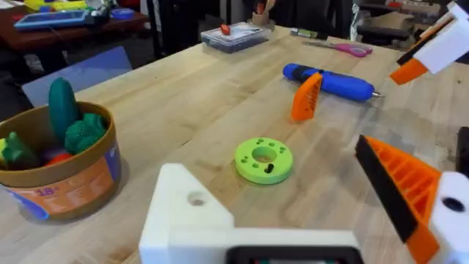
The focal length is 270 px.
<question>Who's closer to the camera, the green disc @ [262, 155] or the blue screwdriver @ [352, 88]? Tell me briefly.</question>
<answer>The green disc is nearer.</answer>
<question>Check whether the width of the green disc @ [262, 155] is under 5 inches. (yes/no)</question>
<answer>yes</answer>
